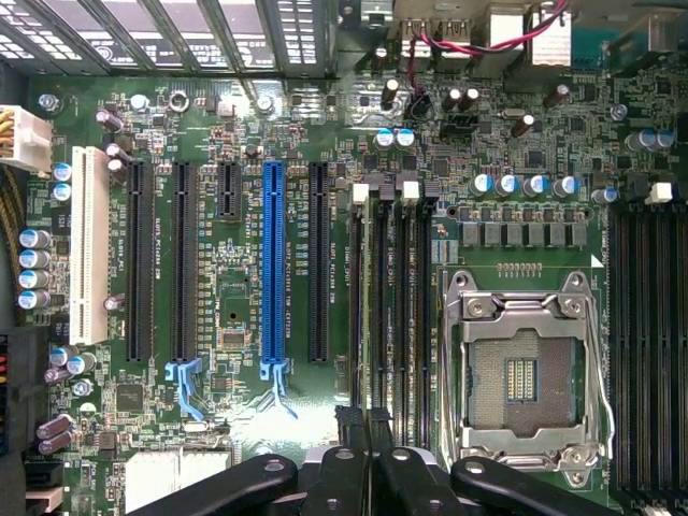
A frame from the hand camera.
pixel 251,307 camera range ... 7.8 inches
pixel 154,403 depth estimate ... 7.7 inches
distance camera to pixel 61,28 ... 6.3 inches
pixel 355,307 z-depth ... 7.8 inches
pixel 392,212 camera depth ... 7.7 inches
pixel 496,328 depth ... 7.6 inches
